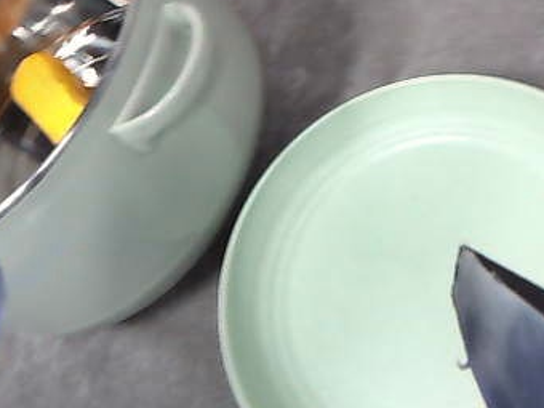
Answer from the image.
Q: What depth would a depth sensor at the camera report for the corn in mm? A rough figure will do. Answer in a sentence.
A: I'd estimate 435 mm.
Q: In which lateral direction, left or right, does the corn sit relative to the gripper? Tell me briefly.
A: Hmm, left.
